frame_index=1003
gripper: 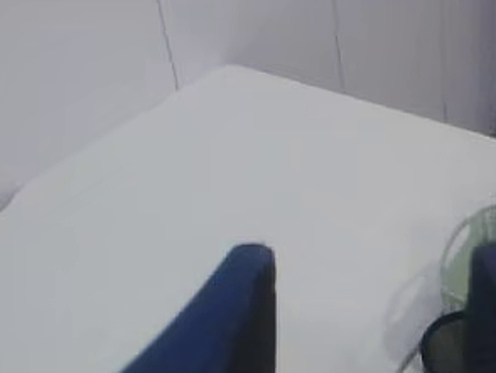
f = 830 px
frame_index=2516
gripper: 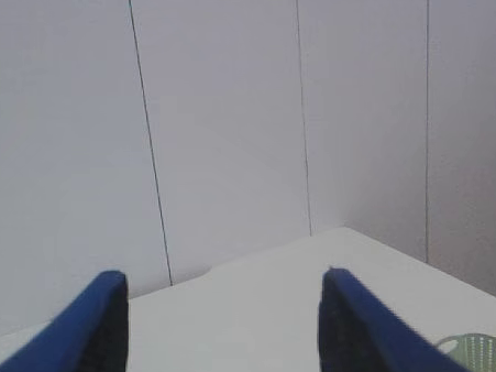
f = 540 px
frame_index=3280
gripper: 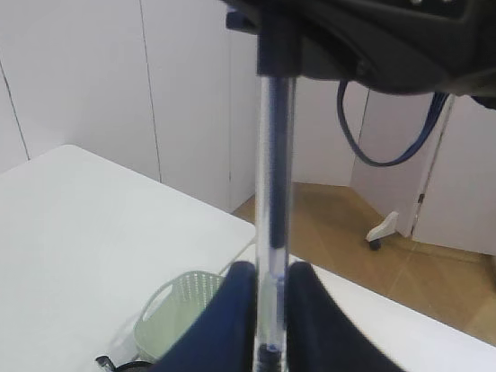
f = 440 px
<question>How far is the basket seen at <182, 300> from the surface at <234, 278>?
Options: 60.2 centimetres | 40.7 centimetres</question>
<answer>60.2 centimetres</answer>
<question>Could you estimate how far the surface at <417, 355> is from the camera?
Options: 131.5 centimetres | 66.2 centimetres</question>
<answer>66.2 centimetres</answer>
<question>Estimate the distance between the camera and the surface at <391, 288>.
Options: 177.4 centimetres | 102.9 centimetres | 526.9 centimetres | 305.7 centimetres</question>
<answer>177.4 centimetres</answer>
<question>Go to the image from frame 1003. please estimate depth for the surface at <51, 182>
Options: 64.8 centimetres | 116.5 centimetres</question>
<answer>116.5 centimetres</answer>
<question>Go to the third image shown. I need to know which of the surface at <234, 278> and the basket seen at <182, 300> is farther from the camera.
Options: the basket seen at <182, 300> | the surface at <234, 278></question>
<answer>the basket seen at <182, 300></answer>
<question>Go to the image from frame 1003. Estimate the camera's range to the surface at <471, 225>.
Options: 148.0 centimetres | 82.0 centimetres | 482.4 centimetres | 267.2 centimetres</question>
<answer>82.0 centimetres</answer>
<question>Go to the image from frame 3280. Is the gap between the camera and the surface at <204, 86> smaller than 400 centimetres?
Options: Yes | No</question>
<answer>Yes</answer>
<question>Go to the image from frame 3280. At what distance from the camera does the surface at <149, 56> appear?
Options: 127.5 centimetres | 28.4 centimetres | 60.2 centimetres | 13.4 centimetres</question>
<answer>127.5 centimetres</answer>
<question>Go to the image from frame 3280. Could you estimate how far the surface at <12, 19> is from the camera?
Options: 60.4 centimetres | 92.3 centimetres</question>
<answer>92.3 centimetres</answer>
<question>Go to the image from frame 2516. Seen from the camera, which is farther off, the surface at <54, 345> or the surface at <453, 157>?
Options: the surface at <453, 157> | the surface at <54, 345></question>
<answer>the surface at <453, 157></answer>
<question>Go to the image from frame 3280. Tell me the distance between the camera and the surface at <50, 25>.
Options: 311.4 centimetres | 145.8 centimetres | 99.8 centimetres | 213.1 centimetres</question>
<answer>99.8 centimetres</answer>
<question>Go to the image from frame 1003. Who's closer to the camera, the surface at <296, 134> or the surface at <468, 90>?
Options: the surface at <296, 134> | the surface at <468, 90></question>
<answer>the surface at <296, 134></answer>
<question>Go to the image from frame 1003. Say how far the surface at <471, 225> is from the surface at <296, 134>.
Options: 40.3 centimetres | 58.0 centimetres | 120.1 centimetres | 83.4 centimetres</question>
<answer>40.3 centimetres</answer>
